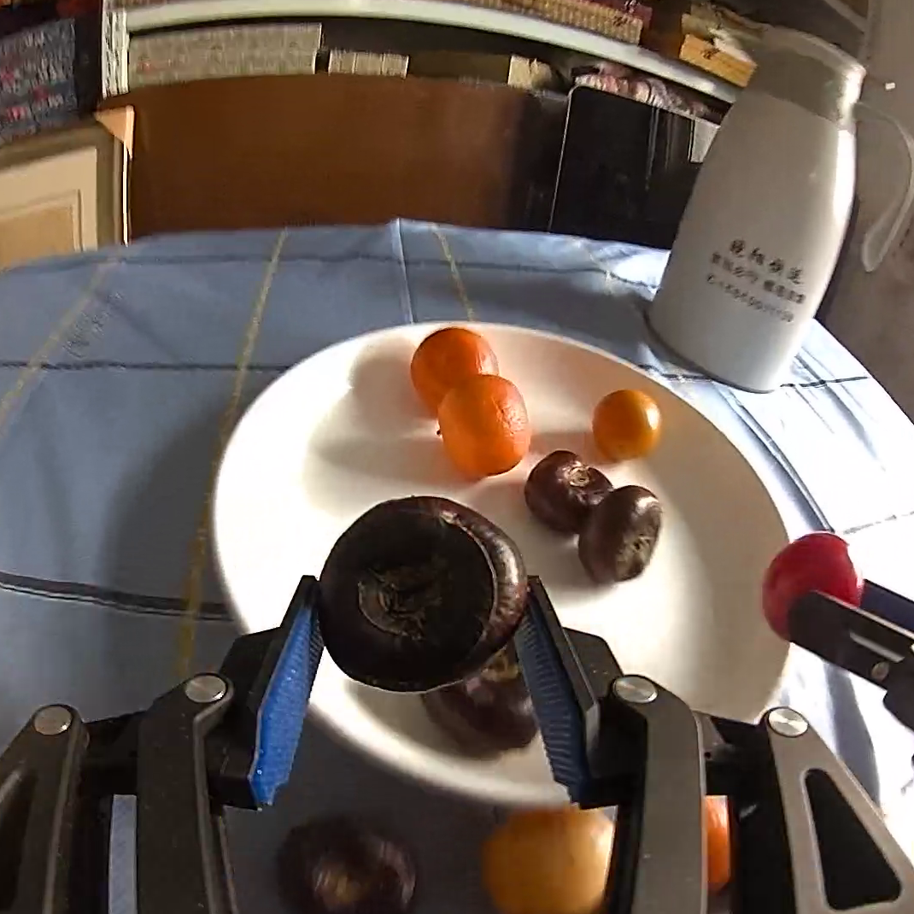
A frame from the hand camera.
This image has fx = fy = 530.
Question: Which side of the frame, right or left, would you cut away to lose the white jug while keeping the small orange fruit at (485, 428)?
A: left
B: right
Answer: B: right

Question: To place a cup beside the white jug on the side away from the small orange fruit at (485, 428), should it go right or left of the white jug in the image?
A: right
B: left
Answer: A: right

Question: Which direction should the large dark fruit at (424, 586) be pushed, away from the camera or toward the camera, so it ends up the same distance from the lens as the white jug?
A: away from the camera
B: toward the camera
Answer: A: away from the camera

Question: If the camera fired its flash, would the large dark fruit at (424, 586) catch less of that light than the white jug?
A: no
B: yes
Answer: A: no

